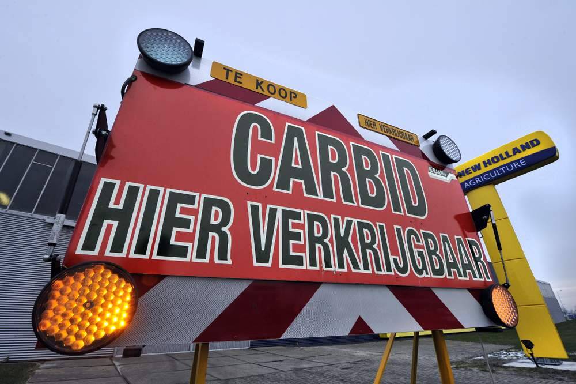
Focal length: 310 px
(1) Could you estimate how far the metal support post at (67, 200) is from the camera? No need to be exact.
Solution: 122 cm
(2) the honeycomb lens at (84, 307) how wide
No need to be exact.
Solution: 36 cm
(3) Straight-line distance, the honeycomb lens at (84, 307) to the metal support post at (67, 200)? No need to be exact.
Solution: 46 cm
